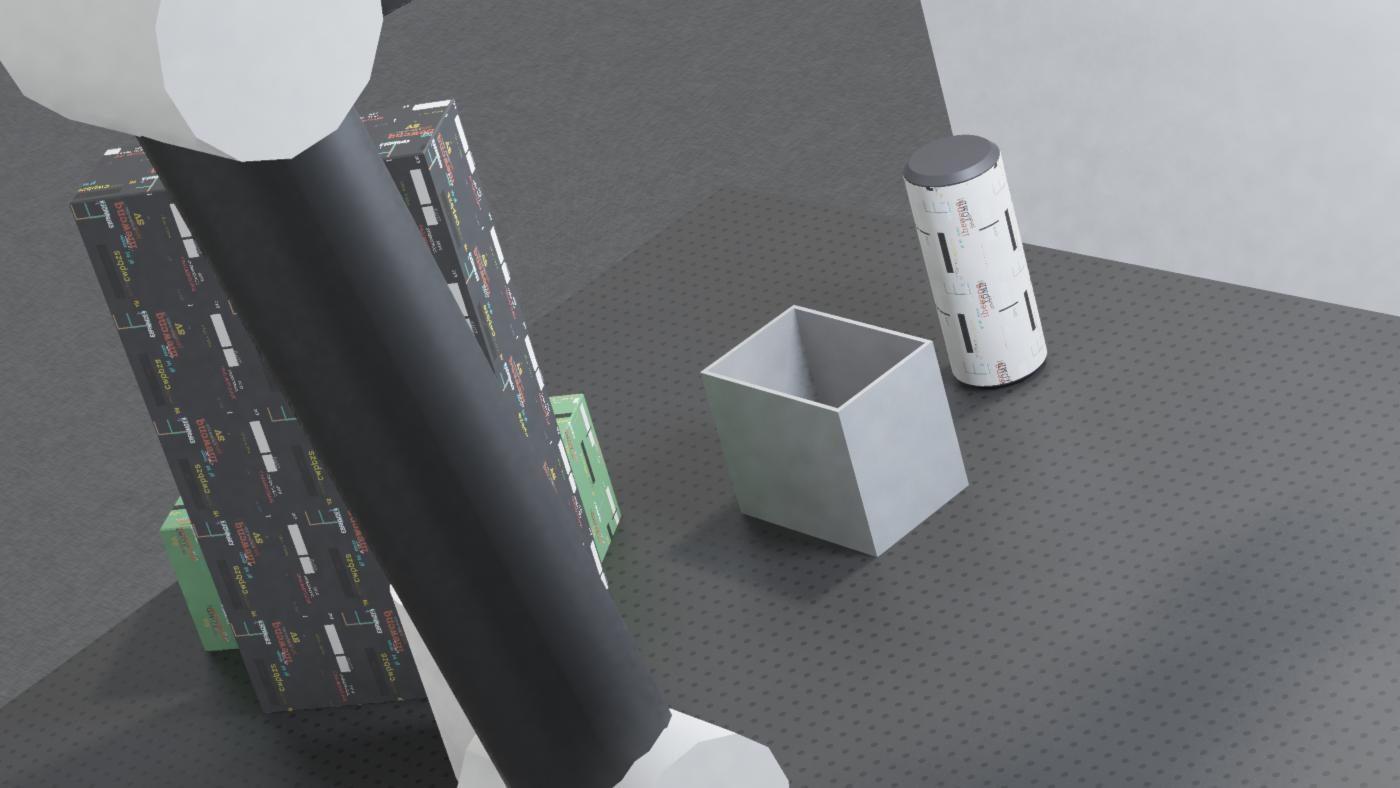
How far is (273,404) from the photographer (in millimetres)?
1723

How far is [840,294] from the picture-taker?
6.778 ft

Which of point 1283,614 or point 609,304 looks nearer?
point 1283,614

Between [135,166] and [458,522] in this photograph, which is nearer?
[458,522]

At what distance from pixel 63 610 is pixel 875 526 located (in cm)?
226.3

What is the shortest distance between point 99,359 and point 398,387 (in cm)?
320.3

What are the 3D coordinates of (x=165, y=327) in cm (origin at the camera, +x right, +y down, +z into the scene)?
(-25.9, -3.2, 171.1)

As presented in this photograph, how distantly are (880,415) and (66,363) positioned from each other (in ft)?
9.223

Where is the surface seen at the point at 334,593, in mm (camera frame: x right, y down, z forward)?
(-184, 101, 1778)

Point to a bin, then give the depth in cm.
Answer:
(843, 452), 178.4 cm

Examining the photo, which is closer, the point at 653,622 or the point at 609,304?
the point at 653,622

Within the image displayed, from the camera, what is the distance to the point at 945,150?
188.7cm

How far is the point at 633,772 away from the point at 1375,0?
86.8 centimetres

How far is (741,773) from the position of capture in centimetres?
145.0

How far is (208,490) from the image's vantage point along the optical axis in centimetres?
175.9

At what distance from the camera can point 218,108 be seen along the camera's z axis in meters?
1.200

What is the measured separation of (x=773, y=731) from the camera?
66.96 inches

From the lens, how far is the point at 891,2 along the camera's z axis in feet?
15.668
